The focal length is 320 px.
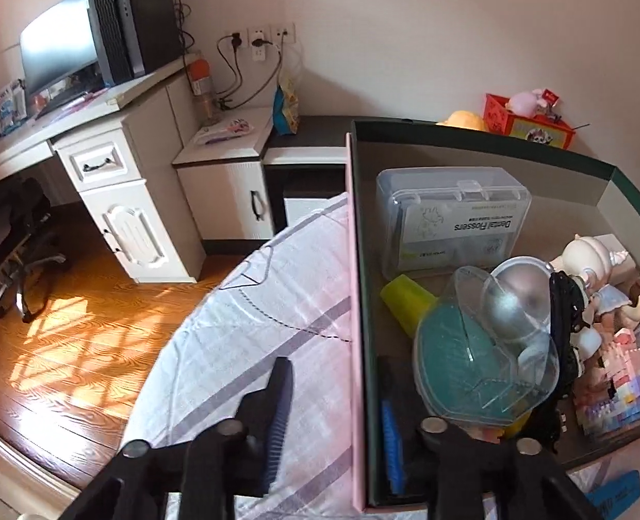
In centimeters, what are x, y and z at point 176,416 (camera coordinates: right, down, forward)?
(-7.2, 7.6, 13.3)

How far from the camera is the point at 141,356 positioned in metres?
0.919

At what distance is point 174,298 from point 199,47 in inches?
37.87

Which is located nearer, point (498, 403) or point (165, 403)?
point (498, 403)

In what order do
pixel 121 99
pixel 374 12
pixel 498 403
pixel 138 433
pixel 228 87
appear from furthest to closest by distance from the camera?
pixel 228 87 > pixel 374 12 > pixel 121 99 > pixel 138 433 > pixel 498 403

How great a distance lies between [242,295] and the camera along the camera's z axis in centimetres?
18.5

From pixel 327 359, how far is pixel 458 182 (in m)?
0.113

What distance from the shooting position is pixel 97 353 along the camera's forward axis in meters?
0.920

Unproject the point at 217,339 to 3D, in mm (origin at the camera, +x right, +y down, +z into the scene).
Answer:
(-56, 43, 164)

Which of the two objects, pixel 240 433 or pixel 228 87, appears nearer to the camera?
pixel 240 433

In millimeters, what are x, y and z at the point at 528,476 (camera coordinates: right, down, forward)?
(49, 49, 49)

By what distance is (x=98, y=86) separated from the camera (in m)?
0.781

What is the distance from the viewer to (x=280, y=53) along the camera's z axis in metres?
0.971

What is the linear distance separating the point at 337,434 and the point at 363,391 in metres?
0.050

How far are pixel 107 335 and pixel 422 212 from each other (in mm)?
1220

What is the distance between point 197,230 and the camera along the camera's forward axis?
1.129 meters

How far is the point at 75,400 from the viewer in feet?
2.592

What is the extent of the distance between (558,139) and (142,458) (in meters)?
1.343

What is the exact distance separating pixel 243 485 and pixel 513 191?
18.0 cm

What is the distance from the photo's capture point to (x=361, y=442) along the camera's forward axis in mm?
82

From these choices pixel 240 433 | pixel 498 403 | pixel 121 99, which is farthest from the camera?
pixel 121 99

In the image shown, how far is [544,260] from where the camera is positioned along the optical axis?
0.191m

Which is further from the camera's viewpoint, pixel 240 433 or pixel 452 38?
pixel 452 38
